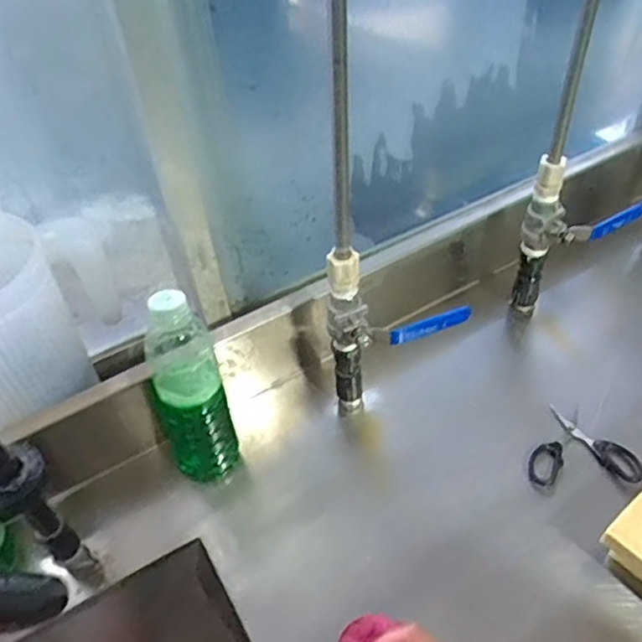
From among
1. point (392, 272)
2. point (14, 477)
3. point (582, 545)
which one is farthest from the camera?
point (392, 272)

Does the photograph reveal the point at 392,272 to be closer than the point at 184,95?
No

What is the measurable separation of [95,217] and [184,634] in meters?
0.63

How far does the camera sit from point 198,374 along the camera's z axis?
568 mm

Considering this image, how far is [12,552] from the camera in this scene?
0.59 metres

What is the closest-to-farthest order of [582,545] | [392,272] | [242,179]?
[582,545] < [242,179] < [392,272]

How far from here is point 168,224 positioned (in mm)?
669

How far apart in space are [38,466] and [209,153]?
320mm

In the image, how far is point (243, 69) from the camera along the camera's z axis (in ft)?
1.91

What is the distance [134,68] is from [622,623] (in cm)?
60.5

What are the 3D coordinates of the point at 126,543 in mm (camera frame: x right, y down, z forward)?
(-184, 211, 606)

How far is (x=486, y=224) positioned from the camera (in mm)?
732

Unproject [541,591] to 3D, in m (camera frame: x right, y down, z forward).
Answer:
(0.189, 0.232, 0.550)

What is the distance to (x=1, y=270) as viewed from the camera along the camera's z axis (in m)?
0.54

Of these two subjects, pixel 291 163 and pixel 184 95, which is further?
pixel 291 163

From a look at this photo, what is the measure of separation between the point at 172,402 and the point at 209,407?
41 millimetres

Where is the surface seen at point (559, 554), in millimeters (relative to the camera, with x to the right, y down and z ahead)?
(212, 207, 568)

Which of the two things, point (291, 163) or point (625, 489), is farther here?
point (291, 163)

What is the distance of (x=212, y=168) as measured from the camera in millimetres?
633

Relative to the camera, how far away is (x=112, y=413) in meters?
0.65

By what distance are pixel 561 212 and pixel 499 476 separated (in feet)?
0.91

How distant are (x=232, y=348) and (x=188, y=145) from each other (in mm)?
201

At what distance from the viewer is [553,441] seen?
64.3 cm
